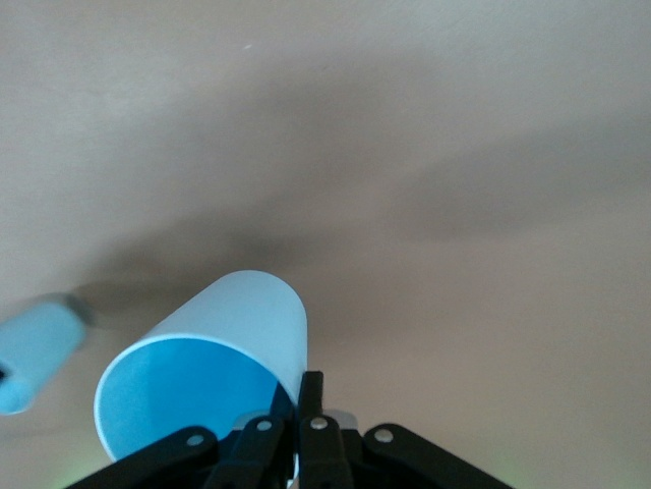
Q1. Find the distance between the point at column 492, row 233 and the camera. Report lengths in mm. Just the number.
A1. 314

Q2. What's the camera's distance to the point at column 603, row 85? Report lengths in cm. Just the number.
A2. 25.3

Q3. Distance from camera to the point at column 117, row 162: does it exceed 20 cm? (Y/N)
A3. Y

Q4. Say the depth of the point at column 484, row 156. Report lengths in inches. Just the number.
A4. 11.3

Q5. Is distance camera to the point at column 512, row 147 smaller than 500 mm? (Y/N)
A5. Y

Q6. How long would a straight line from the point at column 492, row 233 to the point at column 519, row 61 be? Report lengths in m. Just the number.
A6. 0.126

